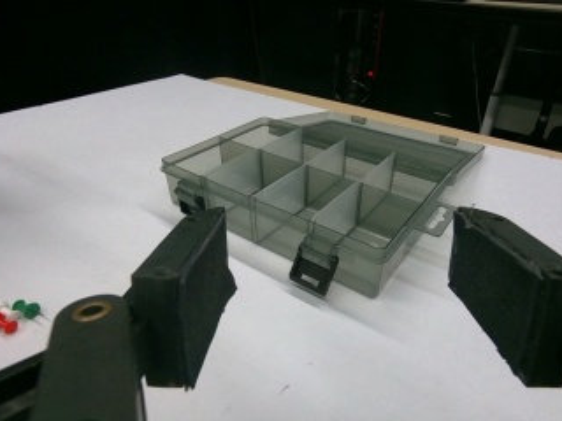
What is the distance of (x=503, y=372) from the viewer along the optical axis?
189 mm

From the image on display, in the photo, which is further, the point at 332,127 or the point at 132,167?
the point at 332,127

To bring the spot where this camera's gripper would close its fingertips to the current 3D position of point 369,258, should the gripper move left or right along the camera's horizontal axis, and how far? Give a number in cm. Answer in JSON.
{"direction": "right", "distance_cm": 3.4}

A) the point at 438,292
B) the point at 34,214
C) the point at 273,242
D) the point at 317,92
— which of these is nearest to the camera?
the point at 438,292

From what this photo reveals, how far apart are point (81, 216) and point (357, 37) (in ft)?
6.041

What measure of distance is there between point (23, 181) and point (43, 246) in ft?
0.388

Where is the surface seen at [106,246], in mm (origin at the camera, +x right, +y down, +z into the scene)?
(-125, 26, 285)

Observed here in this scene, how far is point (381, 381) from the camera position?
188 millimetres

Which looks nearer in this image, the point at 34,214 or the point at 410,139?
the point at 34,214

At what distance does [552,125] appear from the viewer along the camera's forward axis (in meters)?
1.364

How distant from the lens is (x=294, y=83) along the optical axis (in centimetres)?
161.7

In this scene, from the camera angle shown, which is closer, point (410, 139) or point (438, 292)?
point (438, 292)

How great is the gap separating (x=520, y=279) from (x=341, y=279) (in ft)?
0.581

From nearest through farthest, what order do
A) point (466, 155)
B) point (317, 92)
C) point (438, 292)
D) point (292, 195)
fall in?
1. point (438, 292)
2. point (292, 195)
3. point (466, 155)
4. point (317, 92)

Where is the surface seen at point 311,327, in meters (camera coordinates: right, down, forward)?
(0.018, 0.067, 0.218)

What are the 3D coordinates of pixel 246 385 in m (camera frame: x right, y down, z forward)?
(-0.016, 0.086, 0.190)

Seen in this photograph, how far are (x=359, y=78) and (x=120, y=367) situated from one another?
6.806 ft

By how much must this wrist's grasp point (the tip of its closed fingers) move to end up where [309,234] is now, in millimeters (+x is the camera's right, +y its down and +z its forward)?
(1, 8, 121)

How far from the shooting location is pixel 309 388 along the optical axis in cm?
18.7

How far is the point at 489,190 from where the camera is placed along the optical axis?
34.6 cm

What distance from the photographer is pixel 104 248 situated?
282 mm

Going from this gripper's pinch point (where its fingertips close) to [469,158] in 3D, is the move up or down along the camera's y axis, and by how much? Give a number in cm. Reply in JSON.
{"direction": "up", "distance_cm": 5.8}

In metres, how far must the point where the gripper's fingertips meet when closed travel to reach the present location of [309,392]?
0.110

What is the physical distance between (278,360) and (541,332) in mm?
155

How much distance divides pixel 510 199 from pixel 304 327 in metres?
0.239

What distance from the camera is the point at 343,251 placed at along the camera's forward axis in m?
0.223

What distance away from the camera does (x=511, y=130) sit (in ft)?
4.861
